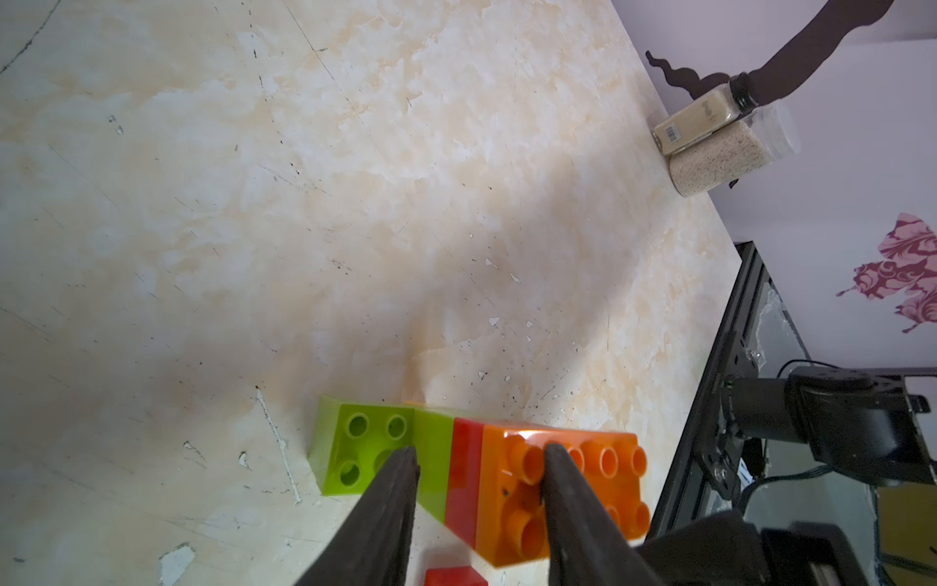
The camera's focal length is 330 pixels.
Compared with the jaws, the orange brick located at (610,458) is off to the right.
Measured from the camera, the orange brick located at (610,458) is 4 inches away.
